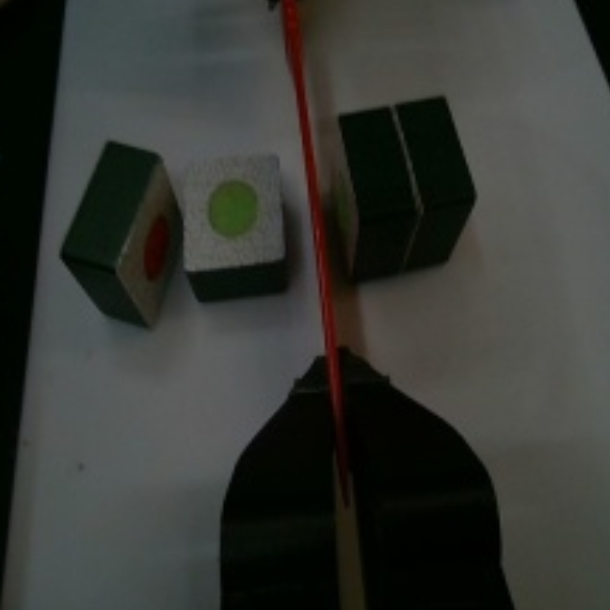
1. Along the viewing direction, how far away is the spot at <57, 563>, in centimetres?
14.2 centimetres.
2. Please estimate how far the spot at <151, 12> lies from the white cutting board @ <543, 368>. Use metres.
0.212 metres.
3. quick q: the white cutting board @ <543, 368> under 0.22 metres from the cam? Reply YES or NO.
YES.
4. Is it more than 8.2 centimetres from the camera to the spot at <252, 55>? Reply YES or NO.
YES.
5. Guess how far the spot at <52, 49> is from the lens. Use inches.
8.4 inches.
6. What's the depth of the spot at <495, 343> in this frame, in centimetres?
15.9 centimetres.
